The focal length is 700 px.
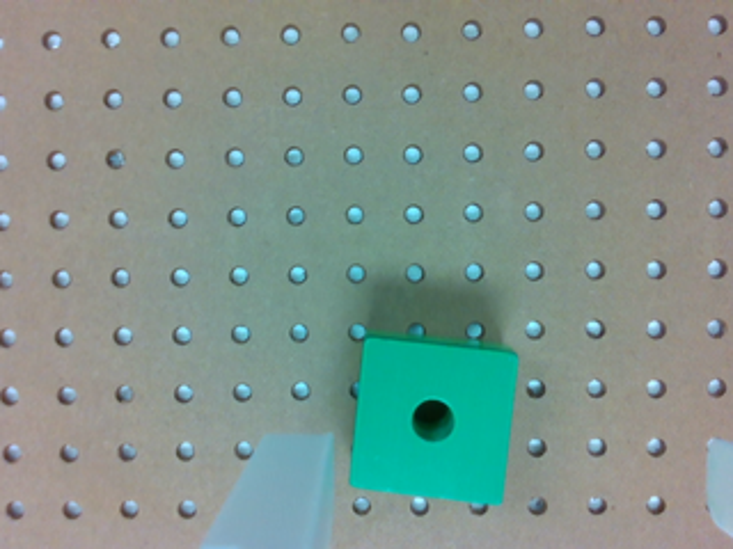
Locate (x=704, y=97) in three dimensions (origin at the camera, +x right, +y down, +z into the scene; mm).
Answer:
(139, -73, 294)

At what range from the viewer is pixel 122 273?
0.994 feet

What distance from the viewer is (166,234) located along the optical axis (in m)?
0.301

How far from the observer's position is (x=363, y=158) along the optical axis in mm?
297

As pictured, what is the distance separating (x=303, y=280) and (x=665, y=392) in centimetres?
16.1

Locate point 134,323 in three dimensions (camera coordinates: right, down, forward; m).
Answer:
(-0.101, 0.022, 0.303)

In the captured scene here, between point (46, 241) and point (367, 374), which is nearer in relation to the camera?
point (367, 374)

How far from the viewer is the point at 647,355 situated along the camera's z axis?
0.300 m

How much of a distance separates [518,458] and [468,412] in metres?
0.049

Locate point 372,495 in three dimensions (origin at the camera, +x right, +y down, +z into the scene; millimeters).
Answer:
(2, 96, 305)

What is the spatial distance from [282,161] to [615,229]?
0.143m

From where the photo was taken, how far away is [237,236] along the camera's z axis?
0.300 meters

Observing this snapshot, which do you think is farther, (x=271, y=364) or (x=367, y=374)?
(x=271, y=364)

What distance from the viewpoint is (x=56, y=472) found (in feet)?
1.010

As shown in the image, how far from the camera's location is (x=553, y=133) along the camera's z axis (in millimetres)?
295

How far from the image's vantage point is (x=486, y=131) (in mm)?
296

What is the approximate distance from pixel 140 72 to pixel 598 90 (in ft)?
0.632

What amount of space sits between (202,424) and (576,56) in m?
0.222

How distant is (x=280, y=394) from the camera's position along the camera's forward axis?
0.303 meters

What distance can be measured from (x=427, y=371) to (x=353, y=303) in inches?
1.92

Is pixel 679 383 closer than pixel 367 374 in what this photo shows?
No
